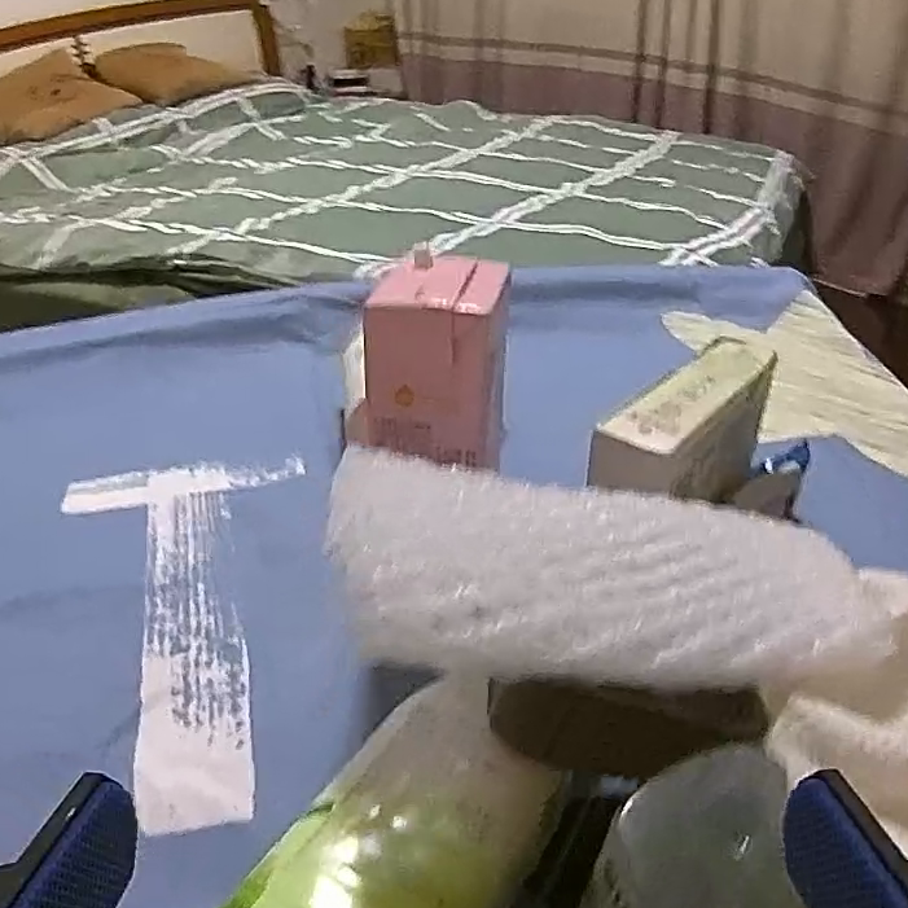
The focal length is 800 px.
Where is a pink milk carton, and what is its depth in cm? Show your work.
Pixel: (438, 311)
Edges: (364, 354), (502, 360)
Span in pixels = √((502 - 364)² + (360 - 354)²) = 138 px
Physical span ≈ 4.3 cm
Depth = focal length · physical span / span in pixels = 800 · 4.3 / 138 = 24.9 cm
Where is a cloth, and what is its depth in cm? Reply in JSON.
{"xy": [430, 539], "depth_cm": 17.3}
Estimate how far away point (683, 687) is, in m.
0.163
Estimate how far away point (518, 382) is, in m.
0.439
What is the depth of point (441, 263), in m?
0.257
